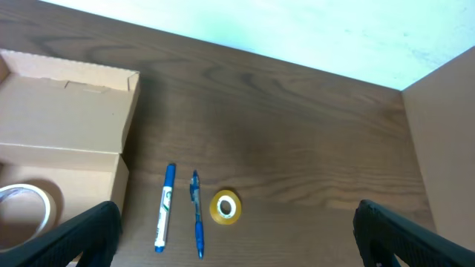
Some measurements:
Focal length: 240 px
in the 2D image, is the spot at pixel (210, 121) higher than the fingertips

Yes

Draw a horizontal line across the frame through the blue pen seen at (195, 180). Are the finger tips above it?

No

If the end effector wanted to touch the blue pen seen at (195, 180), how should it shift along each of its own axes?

Left: 2.9 inches; down: 7.5 inches; forward: 11.4 inches

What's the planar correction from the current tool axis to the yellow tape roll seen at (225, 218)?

Left: 0.8 inches; down: 9.2 inches

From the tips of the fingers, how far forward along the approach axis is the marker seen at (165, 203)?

About 9.6 inches

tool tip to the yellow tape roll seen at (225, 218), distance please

About 13.3 inches

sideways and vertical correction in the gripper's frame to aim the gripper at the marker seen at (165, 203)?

Left: 4.6 inches; down: 8.0 inches

